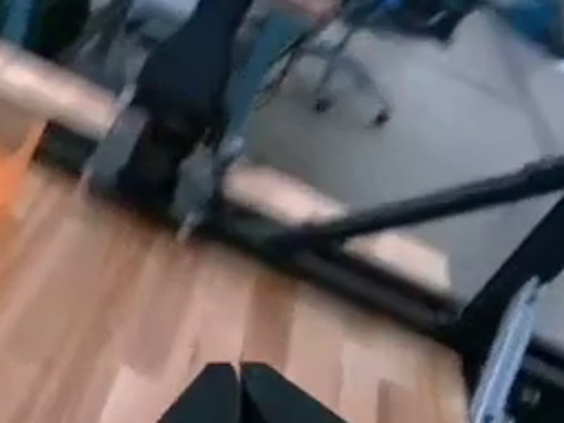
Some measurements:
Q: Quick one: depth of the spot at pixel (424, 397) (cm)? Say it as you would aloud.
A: sixty-eight centimetres
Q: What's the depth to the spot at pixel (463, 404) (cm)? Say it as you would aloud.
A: seventy centimetres
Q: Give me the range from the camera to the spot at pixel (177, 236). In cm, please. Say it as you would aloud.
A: seventy centimetres
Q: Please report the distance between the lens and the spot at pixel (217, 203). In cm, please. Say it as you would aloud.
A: seventy-three centimetres
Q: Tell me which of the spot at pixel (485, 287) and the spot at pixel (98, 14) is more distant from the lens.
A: the spot at pixel (98, 14)
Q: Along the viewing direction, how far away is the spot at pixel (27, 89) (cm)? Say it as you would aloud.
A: seventy-seven centimetres
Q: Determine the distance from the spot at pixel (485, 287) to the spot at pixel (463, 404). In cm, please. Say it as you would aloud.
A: twelve centimetres
